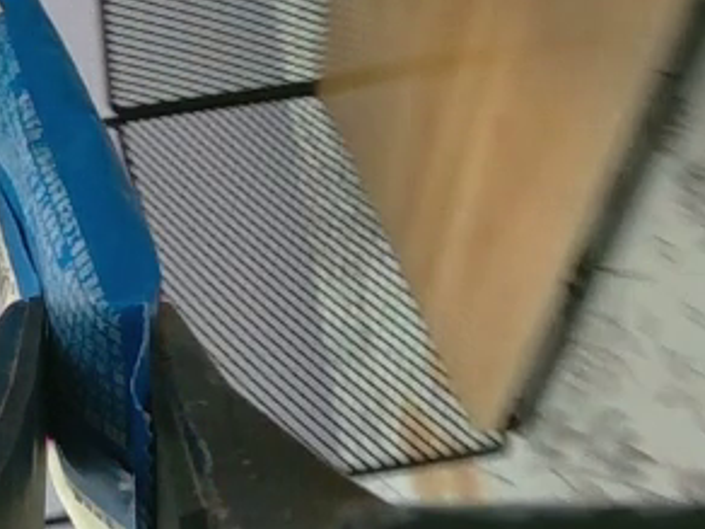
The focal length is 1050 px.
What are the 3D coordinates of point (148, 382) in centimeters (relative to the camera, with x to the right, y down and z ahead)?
(-2.3, 1.3, 11.6)

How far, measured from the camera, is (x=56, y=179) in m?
0.135

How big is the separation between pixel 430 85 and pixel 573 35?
77 mm

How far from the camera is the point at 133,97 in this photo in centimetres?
38.9

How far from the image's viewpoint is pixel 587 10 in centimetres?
22.2

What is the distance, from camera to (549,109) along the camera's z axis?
24.5 cm

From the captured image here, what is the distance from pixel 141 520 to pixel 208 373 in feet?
0.086

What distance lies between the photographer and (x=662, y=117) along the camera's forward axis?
23.2 centimetres

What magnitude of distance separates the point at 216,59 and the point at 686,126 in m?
0.210

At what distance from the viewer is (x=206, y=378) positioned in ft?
0.361

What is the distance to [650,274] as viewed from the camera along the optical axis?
0.249 meters

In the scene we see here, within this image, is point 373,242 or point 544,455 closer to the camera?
point 544,455

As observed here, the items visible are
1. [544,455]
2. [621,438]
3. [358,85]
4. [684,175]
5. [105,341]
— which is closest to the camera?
[105,341]

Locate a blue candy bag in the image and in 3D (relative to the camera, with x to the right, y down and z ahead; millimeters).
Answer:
(47, 150), at (-41, -15, 137)

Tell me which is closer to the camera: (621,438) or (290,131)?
(621,438)

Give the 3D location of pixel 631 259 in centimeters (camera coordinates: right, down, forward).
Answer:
(6.0, -0.2, 25.6)

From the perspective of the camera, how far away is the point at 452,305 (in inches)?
12.58

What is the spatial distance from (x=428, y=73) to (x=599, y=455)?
4.33 inches
